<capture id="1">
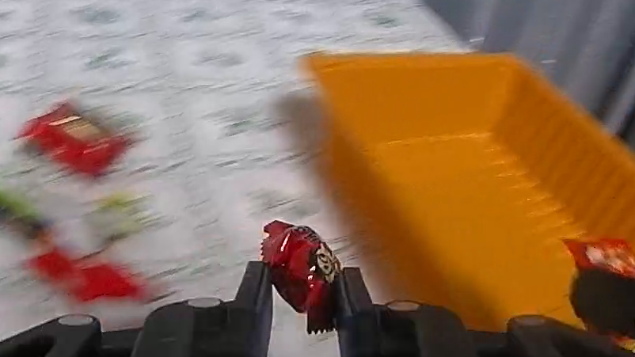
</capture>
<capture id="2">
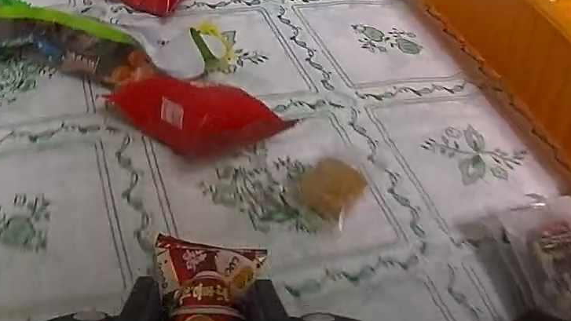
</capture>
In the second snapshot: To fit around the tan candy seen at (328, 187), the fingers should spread 23 millimetres.
